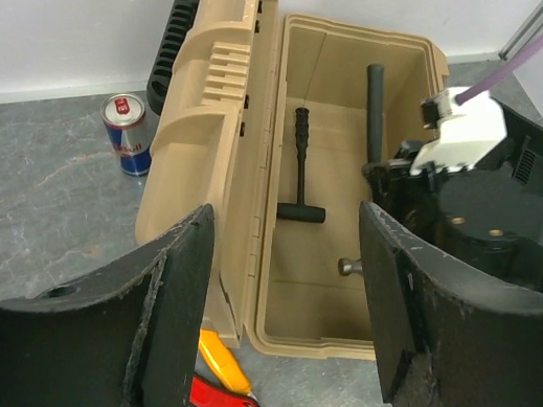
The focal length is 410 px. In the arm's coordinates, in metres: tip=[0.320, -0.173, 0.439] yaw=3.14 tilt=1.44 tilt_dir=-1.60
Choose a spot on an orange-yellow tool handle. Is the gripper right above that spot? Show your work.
Orange-yellow tool handle: pixel (217, 355)
Where the gripper would land: (228, 361)
Offset right in the image ≈ -0.014 m
Offset up in the image ≈ 0.007 m
Image right, in the arm's axes = (cos(yaw), sin(yaw)) = (cos(3.14), sin(3.14)) = (-1.000, 0.002)
Image up, in the arm's axes = (-sin(yaw), cos(yaw)) = (-0.002, -1.000)
Move = offset right * image right + offset up * image up = -0.014 * (-1.000, 0.002) + 0.007 * (-0.002, -1.000) = (0.014, -0.007) m
New position = tip + move = (0.320, -0.173) + (0.014, -0.007) = (0.334, -0.180) m
Distance to move = sqrt(0.014^2 + (-0.007)^2) = 0.016 m
Lined up (within 0.02 m)? 0.016 < 0.02, so yes
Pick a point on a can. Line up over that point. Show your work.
Can: pixel (123, 111)
Where the gripper would land: (228, 361)
Offset right in the image ≈ -0.154 m
Offset up in the image ≈ 0.262 m
Image right, in the arm's axes = (cos(yaw), sin(yaw)) = (cos(3.14), sin(3.14)) = (-1.000, 0.002)
Image up, in the arm's axes = (-sin(yaw), cos(yaw)) = (-0.002, -1.000)
Move = offset right * image right + offset up * image up = -0.154 * (-1.000, 0.002) + 0.262 * (-0.002, -1.000) = (0.153, -0.262) m
New position = tip + move = (0.320, -0.173) + (0.153, -0.262) = (0.473, -0.435) m
Distance to move = sqrt(0.153^2 + (-0.262)^2) = 0.303 m
Lined up already (within 0.02 m)? 0.303 >= 0.02, so no
